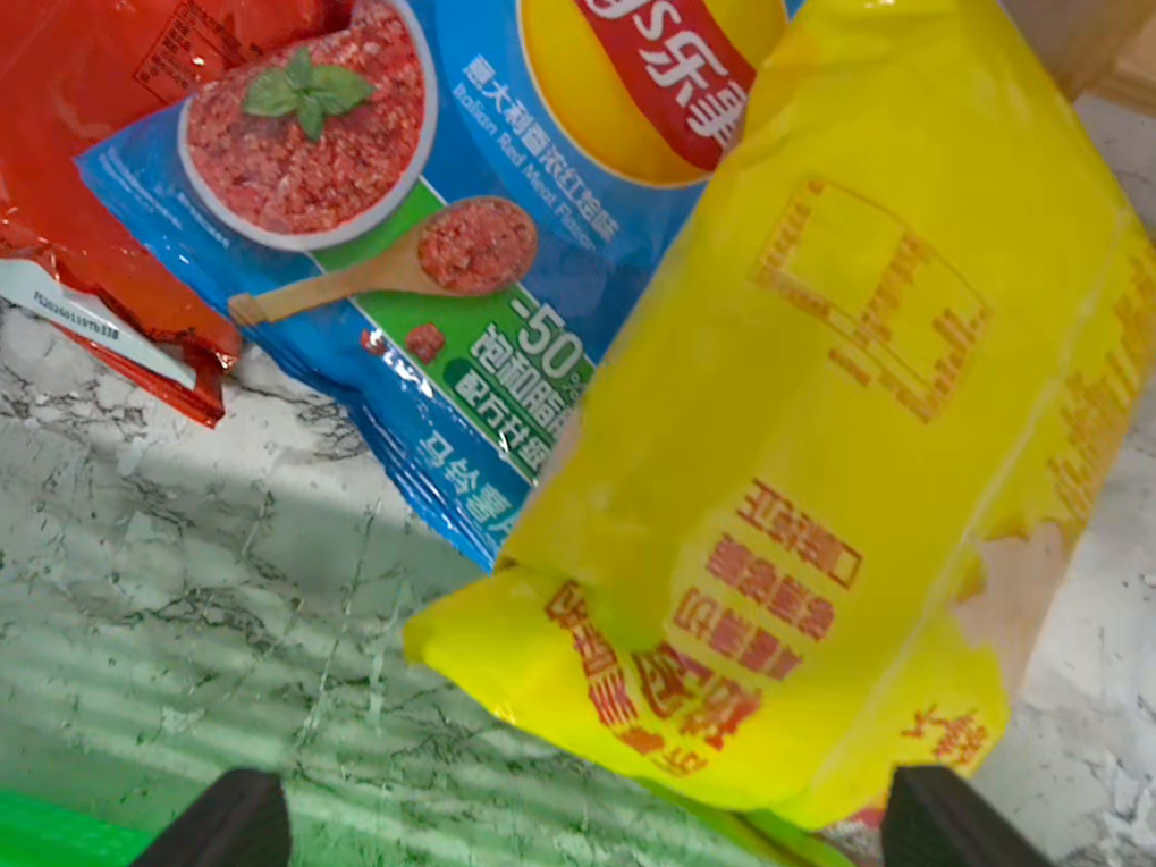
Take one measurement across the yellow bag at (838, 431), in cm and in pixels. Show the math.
Actual size ~ 16.8 cm
Opposite edges: (646, 785), (1040, 64)
Apparent size = sqrt((1040 - 646)**2 + (785 - 64)**2) = 822 px
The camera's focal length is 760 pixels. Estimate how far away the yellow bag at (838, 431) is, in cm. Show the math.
Depth = focal length * actual size / apparent size = 760 * 16.8 / 822 = 15.5 cm
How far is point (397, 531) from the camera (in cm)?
25.1
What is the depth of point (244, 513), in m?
0.255
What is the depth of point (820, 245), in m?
0.149
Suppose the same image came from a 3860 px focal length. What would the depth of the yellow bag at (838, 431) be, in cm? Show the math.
Depth = focal length * actual size / apparent size = 3860 * 16.8 / 822 = 78.9 cm
